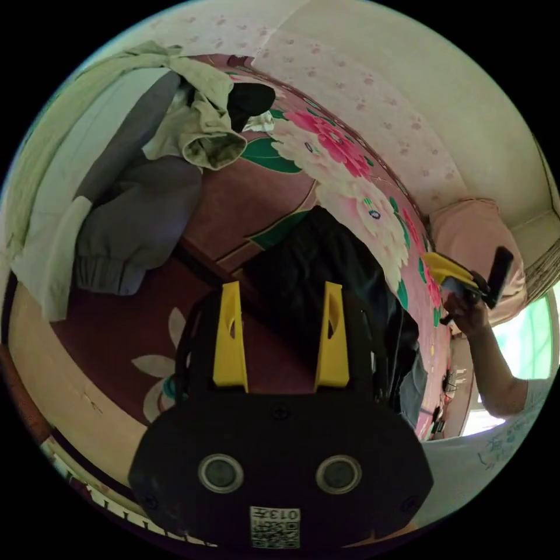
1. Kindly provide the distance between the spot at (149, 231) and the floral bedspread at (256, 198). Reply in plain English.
The distance of the spot at (149, 231) from the floral bedspread at (256, 198) is about 202 millimetres.
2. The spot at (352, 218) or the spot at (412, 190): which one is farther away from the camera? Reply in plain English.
Comparing the spot at (352, 218) with the spot at (412, 190), the object at greater depth is the spot at (412, 190).
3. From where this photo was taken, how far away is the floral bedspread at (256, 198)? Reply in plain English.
The floral bedspread at (256, 198) has a depth from the camera of 276 millimetres.
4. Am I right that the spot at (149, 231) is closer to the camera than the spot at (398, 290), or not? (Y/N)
Y.
